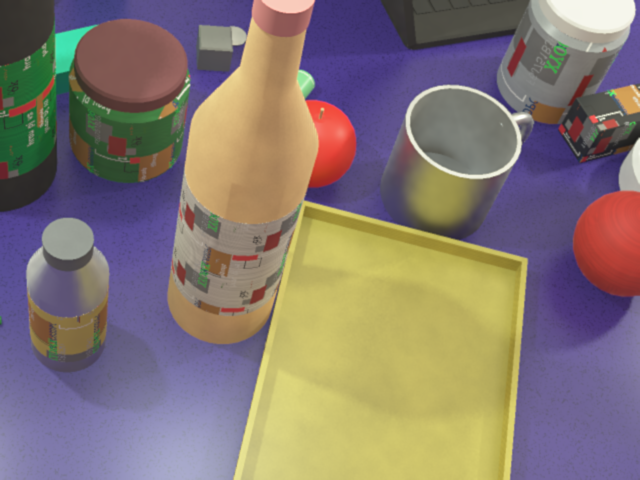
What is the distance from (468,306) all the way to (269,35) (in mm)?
340

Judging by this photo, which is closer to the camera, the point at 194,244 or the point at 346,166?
the point at 194,244

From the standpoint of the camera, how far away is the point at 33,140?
2.482 feet

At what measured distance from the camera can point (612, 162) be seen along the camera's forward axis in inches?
37.14

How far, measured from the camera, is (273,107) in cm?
59.9

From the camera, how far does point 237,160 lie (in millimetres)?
616

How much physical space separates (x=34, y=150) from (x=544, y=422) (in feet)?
1.342

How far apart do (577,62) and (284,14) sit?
1.340 feet

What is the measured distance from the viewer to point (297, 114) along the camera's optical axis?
2.010 feet

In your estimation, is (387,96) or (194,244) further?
(387,96)

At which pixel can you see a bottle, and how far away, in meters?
(68, 297), 0.668 meters

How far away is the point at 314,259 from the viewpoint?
0.827 meters

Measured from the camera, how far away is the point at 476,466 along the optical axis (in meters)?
0.756

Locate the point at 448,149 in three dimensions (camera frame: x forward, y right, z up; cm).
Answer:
(90.0, 10.5, 7.4)

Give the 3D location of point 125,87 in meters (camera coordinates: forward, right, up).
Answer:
(0.764, -0.135, 0.106)

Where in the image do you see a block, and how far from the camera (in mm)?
(214, 48), 895 mm

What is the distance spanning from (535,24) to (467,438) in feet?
1.120

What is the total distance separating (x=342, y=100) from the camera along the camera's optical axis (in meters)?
0.926

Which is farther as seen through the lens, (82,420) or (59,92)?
(59,92)
